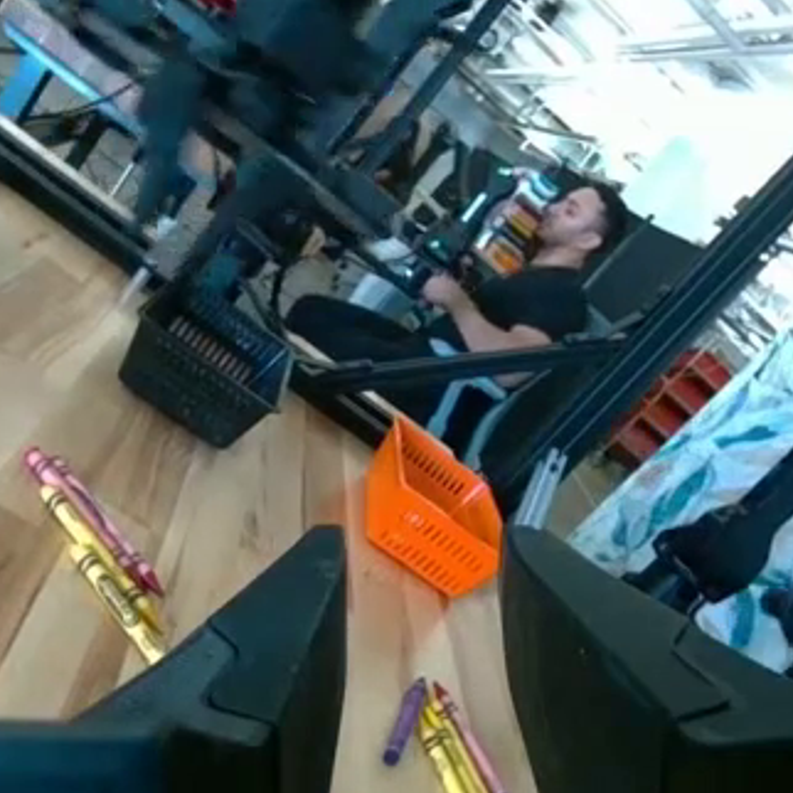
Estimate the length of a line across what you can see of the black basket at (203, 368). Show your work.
Real span ≈ 10.4 cm
Opposite edges: (140, 321), (274, 410)
Apparent span = sqrt((274 - 140)^2 + (410 - 321)^2) = 161 px
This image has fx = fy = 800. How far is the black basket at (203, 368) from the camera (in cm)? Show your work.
Distance from the camera = focal length * real span / apparent span = 800 * 10.4 / 161 = 51.7 cm
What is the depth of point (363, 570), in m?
0.57
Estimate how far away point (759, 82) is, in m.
3.85
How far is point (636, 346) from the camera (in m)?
0.76
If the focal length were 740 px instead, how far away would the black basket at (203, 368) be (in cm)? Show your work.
Distance from the camera = focal length * real span / apparent span = 740 * 10.4 / 161 = 47.8 cm
